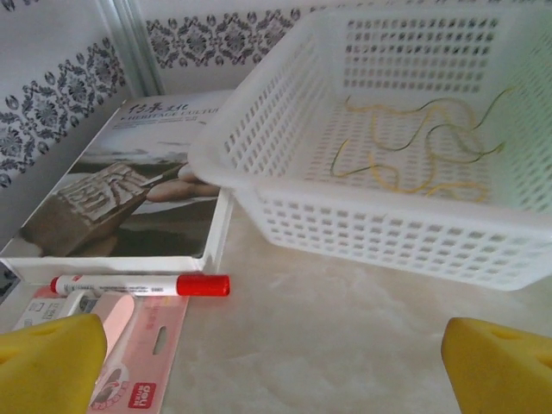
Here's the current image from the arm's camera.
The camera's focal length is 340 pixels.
Question: Give the pixel coordinates of a book.
Answer: (130,191)

Question: Do you see a red-capped marker anywhere?
Answer: yes

Question: Point to a pink packet, then give the depth in inches.
Answer: (139,346), 9.2in

Question: Give me the range from the camera to the point at (59,49). (Unit: inches)
Answer: about 15.7in

Question: Depth of the point at (347,171) from the viewer, in inches?
Answer: about 13.4in

